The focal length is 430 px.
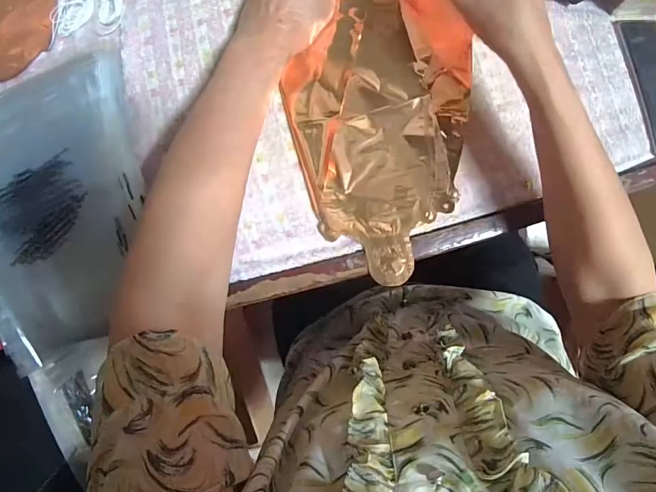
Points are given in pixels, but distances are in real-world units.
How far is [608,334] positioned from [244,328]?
34.35 inches

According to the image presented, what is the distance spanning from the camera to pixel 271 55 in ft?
1.060

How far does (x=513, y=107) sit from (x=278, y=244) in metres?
0.258

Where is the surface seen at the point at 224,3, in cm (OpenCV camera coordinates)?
(-10.7, -23.5, 36.4)

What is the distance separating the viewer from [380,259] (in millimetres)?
368

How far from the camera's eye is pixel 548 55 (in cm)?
24.9

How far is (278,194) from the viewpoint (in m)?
0.375

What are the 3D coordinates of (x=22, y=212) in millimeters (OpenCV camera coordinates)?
(-302, -26, 341)

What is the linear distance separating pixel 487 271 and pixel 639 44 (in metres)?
0.338

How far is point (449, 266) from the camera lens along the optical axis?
0.511m

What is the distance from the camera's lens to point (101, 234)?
35.1 cm

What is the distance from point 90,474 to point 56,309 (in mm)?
216

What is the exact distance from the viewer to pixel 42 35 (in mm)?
348

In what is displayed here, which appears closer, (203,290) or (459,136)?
(203,290)

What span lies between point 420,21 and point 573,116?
179 millimetres

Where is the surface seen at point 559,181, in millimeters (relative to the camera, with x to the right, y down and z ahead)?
(173, -47, 284)

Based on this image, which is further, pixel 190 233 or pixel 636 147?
pixel 636 147

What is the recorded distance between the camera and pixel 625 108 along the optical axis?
0.369m

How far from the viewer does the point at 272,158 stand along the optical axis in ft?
1.228

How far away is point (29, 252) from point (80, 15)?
252mm
